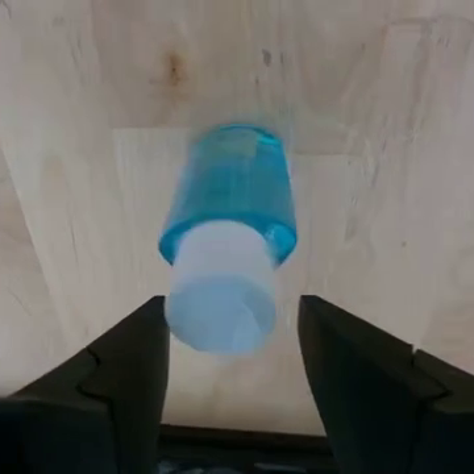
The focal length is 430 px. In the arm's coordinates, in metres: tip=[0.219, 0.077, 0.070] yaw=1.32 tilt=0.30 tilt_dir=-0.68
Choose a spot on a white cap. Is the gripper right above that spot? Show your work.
White cap: at (224, 257)
Going straight down, the gripper lands at: (243, 177)
Gap right in the image ≈ -0.003 m
Gap up in the image ≈ 0.024 m (measured in the arm's xy plane; from this camera angle, the point appears below the landing spot)
Image right, in the arm's axes = (cos(yaw), sin(yaw)) = (cos(1.32), sin(1.32)) = (0.248, 0.969)
Image up, in the arm's axes = (-sin(yaw), cos(yaw)) = (-0.969, 0.248)
Move = gap right × image right + gap up × image up = -0.003 × (0.248, 0.969) + 0.024 × (-0.969, 0.248) = (-0.024, 0.003) m
Goal = tip + move = (0.219, 0.077) + (-0.024, 0.003) = (0.195, 0.080) m
Length of the move = √((-0.024)² + 0.003²) = 0.024 m
Lined up (within 0.02 m)? 0.024 ≥ 0.02, so no
